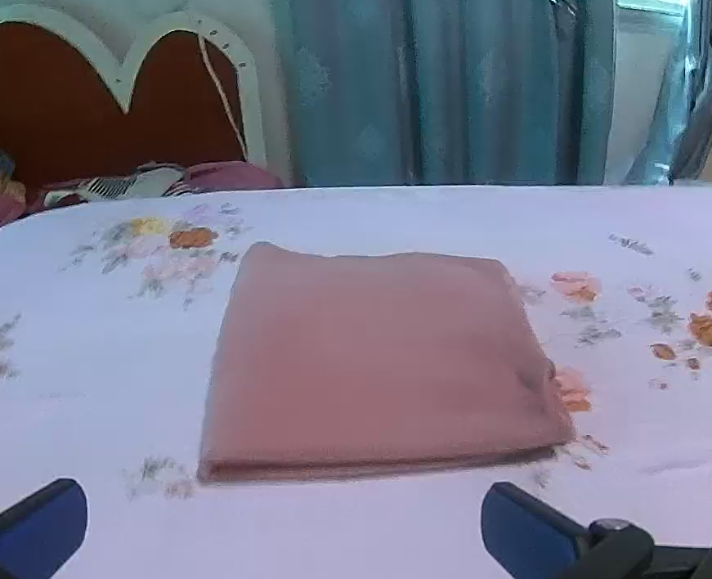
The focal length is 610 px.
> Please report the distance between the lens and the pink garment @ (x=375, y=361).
~43.9 centimeters
